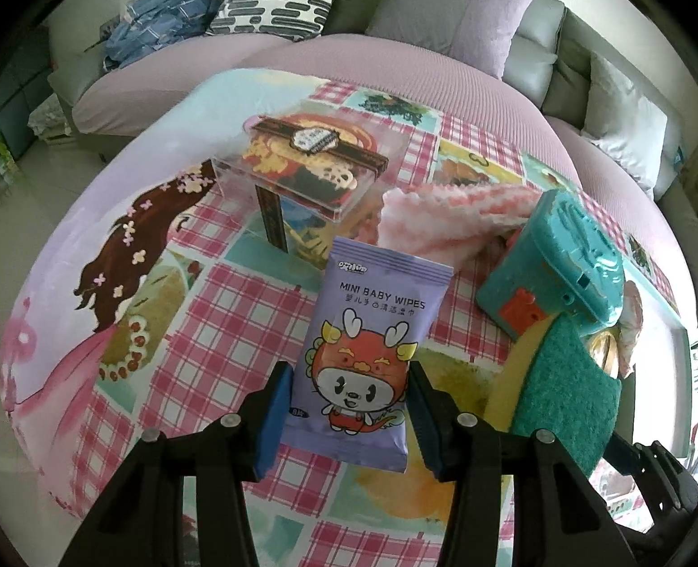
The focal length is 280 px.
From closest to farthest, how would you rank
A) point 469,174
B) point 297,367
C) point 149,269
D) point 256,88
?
point 297,367, point 149,269, point 469,174, point 256,88

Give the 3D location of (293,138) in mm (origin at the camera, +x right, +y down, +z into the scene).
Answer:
(-34, -91, 152)

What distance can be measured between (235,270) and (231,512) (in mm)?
153

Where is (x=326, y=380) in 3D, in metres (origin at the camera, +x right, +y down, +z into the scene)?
(-0.009, 0.041, 0.113)

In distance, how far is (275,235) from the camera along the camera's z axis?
0.175m

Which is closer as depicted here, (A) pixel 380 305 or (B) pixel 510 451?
(B) pixel 510 451

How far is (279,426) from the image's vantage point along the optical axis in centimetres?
8.7

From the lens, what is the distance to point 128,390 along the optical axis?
12.2cm

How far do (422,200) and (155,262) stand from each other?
19.3 cm

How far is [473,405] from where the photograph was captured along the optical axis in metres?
0.149

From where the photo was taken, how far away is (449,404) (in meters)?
0.084

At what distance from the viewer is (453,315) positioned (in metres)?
0.178

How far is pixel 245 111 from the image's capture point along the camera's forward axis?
26.3 cm

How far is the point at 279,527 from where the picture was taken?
0.102 meters

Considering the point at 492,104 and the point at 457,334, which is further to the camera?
the point at 492,104

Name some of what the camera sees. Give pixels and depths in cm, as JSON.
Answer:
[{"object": "wipes pack", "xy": [367, 362], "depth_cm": 11.3}, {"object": "folded cloth", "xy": [450, 214], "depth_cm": 16.8}, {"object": "worktop", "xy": [221, 330], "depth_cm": 15.2}]

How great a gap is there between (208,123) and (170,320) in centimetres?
23.4

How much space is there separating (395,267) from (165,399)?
149 mm
